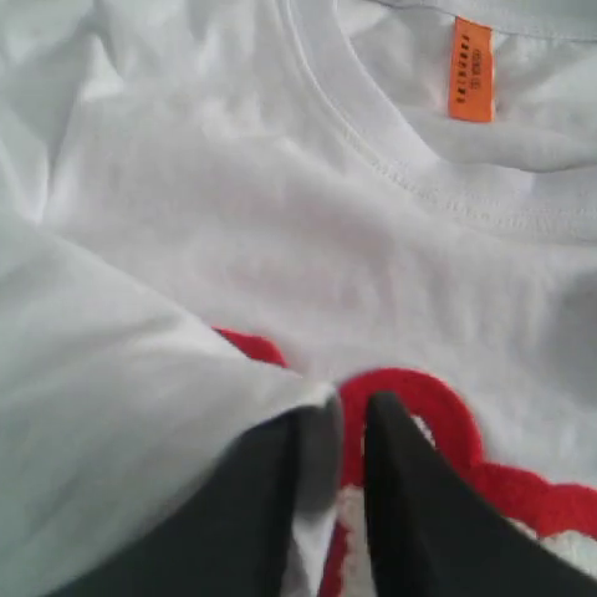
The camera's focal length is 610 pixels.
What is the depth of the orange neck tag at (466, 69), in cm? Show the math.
Actual size ≈ 1.6 cm
Edge pixels: (449, 69), (494, 69)
Size in the image = 494 − 449 = 45 px
Distance from the camera = focal length × actual size / size in the image = 610 × 1.6 / 45 = 21.7 cm
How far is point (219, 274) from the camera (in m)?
0.172
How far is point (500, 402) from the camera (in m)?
0.158
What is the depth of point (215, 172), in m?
0.186
